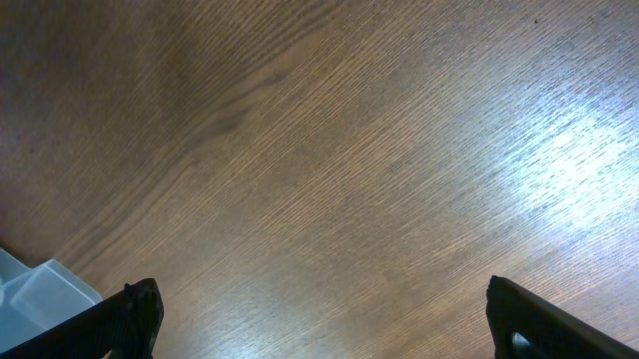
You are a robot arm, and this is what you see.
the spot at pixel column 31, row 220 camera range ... 11.4 in
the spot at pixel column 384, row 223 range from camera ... 10.0 in
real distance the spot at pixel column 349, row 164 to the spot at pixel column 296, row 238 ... 3.1 in
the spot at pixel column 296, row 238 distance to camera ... 10.5 in
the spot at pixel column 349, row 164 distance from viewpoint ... 9.5 in
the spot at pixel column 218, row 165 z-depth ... 9.9 in
